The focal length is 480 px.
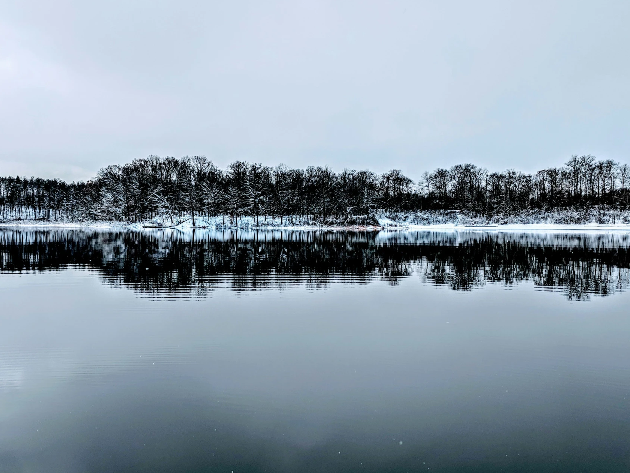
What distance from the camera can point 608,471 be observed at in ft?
19.2

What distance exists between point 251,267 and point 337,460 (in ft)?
74.5

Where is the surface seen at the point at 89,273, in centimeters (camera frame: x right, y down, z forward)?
(-1181, 195, 2495)

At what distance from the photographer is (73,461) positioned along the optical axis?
232 inches

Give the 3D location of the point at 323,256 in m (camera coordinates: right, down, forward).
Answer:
(0.63, 1.57, 36.19)

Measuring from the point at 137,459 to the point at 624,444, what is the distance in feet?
21.2

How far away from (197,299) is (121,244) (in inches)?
1453

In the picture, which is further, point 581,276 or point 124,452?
point 581,276

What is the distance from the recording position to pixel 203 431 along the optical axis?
22.0 feet

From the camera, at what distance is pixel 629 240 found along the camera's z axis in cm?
5957

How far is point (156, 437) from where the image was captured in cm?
653

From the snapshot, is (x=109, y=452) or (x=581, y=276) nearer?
(x=109, y=452)

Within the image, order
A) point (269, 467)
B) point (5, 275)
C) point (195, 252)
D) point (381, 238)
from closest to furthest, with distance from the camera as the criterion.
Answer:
1. point (269, 467)
2. point (5, 275)
3. point (195, 252)
4. point (381, 238)

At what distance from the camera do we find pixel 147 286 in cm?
2063

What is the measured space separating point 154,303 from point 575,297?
1559 cm

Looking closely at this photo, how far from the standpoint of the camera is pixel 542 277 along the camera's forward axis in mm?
24151

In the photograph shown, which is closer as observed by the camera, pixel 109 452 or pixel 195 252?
pixel 109 452

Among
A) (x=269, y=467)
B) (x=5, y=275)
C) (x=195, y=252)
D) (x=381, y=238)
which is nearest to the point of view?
(x=269, y=467)

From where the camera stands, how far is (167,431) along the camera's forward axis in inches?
264

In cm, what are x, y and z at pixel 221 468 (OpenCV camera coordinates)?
(-115, 284, 573)

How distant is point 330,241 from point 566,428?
171 feet

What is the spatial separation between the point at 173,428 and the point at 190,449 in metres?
0.76

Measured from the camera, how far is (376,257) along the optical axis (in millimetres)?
36632
